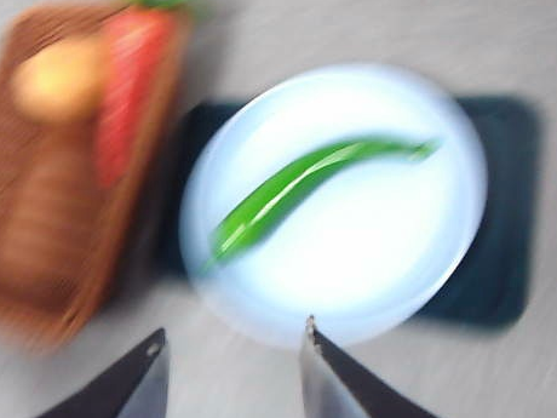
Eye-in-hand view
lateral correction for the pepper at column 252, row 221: 0.011 m right
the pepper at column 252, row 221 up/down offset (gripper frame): 0.055 m down
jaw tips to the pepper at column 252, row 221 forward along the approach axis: 0.253 m
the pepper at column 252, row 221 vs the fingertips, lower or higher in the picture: higher
